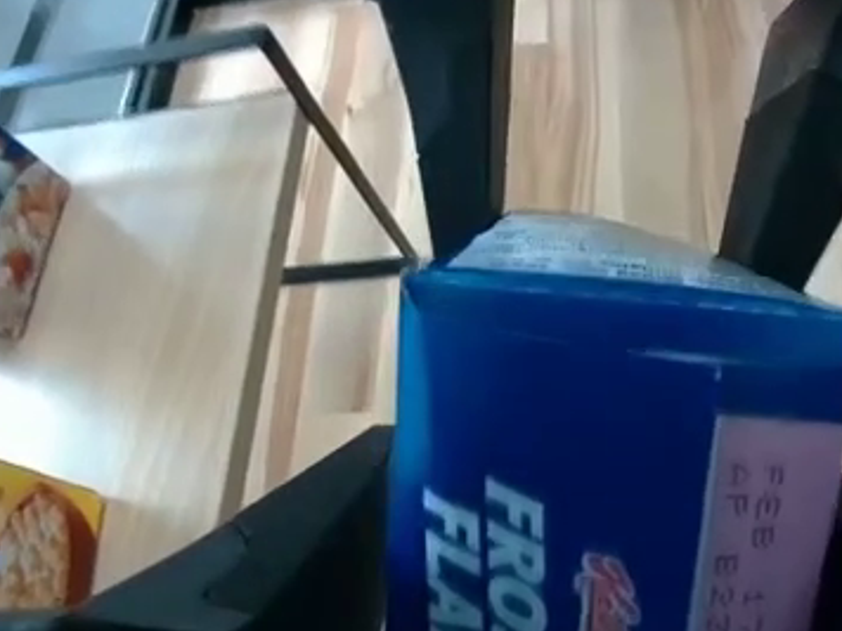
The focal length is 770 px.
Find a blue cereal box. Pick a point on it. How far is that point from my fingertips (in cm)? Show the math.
Where the fingertips would meet: at (570, 464), depth ≈ 11.0 cm
Blue cereal box: at (627, 379), depth ≈ 6.8 cm
Forward = object depth - fingertip depth = 6.8 - 11.0 = -4.2 cm
Right of the fingertips ≈ 0.1 cm
Down from the fingertips ≈ -1.5 cm
Distance = sqrt(forward^2 + right^2 + down^2) = sqrt((-4.2)^2 + 0.1^2 + (-1.5)^2) = 4.5 cm
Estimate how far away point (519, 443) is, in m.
0.07
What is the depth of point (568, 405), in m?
0.07
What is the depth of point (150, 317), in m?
0.28
